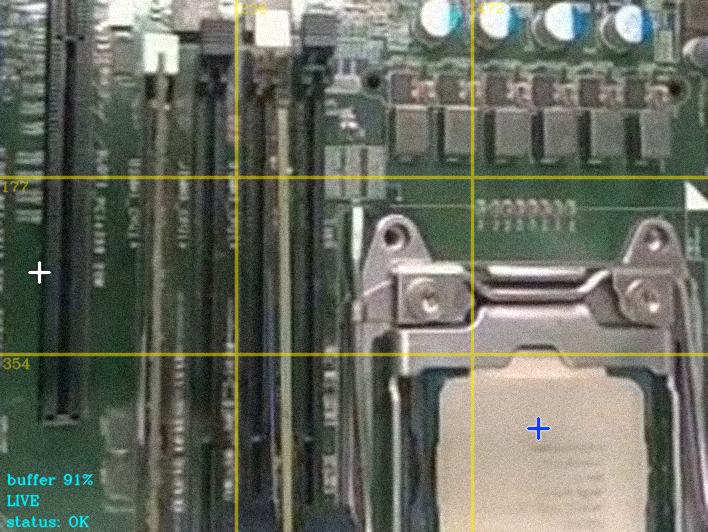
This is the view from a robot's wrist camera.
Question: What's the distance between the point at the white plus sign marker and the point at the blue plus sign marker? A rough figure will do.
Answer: 11 cm

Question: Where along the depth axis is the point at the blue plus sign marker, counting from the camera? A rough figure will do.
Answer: 21 cm

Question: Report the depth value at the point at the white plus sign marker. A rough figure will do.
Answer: 20 cm

